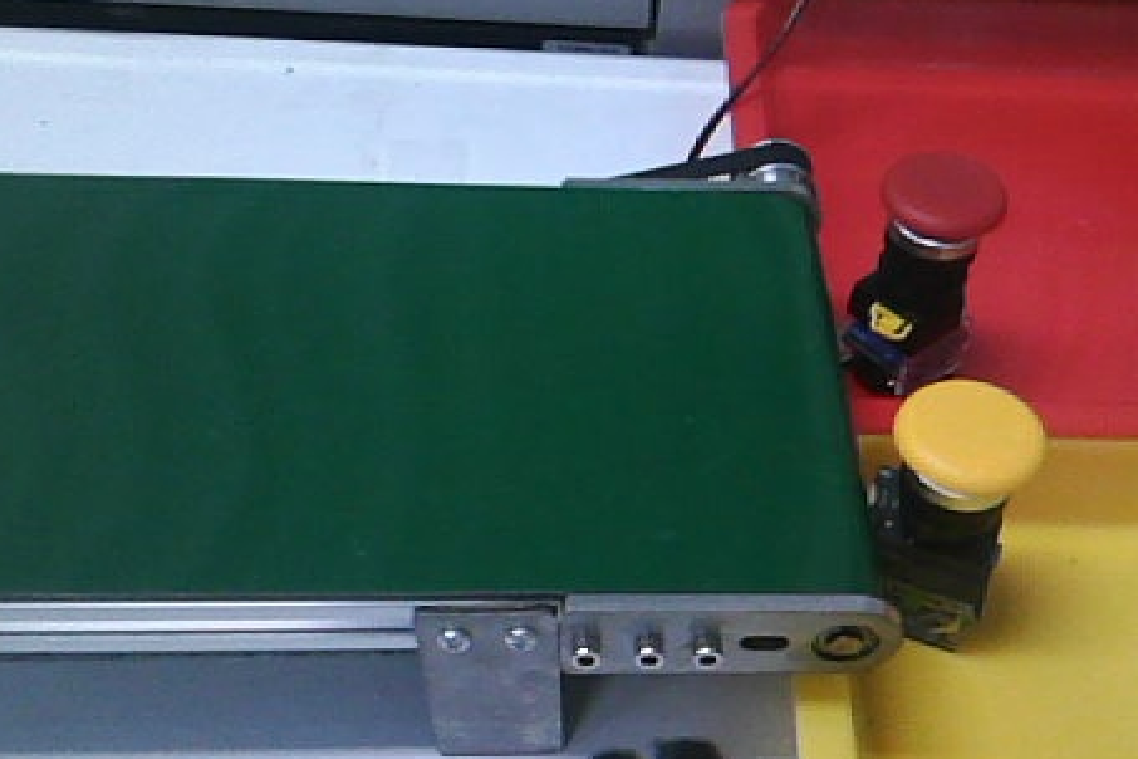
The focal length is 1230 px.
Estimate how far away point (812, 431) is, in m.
0.321
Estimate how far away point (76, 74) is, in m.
0.518
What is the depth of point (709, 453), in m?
0.313
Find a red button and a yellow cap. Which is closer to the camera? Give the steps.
Red button: at (948, 197), depth ≈ 37.0 cm
Yellow cap: at (970, 436), depth ≈ 31.1 cm
Comparison: 31.1 < 37.0
Answer: yellow cap
